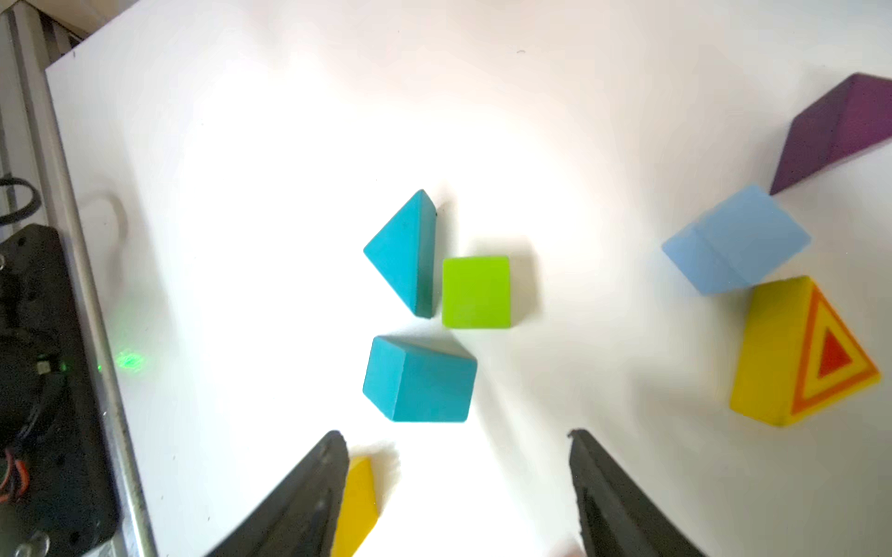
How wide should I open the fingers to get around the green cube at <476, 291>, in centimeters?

2.9 centimeters

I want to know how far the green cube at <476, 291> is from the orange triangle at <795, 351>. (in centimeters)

12.3 centimeters

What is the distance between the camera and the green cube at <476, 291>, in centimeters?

13.6 centimeters

